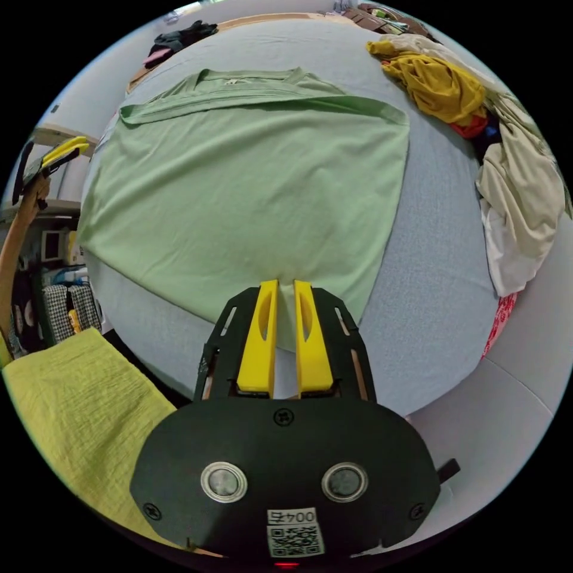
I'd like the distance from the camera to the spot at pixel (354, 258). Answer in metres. 0.218 m.
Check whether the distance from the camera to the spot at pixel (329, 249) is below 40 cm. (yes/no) Yes.
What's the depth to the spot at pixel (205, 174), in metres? 0.206 m.
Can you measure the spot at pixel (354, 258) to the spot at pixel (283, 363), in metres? 0.194 m.
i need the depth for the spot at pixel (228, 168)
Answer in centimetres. 20.4 cm.
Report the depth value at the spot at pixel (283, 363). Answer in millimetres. 253 mm.
